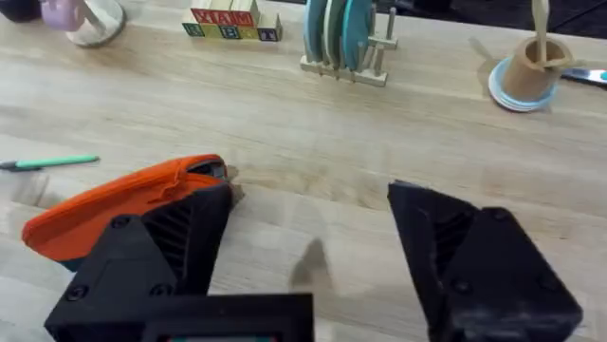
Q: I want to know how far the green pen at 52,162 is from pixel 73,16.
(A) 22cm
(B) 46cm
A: (A) 22cm
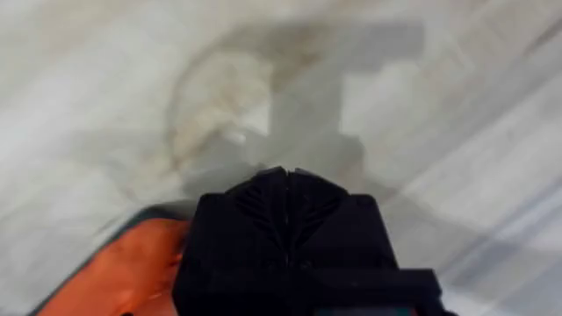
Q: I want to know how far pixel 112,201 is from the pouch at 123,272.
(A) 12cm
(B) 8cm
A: (B) 8cm
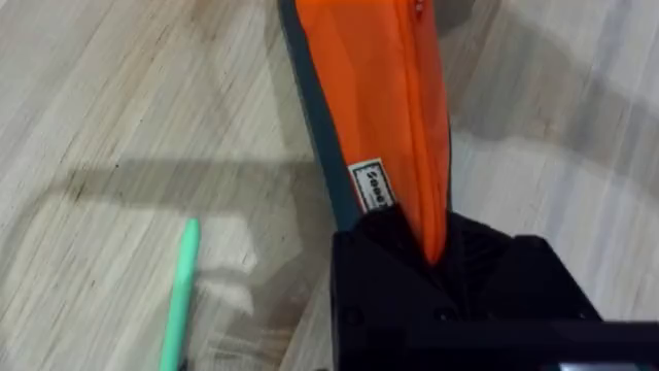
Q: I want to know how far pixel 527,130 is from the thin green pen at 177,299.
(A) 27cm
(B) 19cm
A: (A) 27cm
